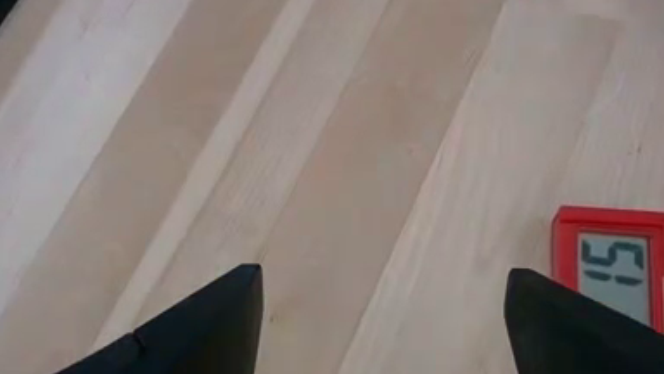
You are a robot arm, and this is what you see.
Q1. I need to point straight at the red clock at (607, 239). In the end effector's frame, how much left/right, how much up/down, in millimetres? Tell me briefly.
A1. Shift 83 millimetres right and 24 millimetres down.

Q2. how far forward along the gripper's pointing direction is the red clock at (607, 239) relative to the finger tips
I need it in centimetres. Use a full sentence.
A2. In the gripper's forward direction, the gap from the tips to the red clock at (607, 239) measures 7.5 centimetres.

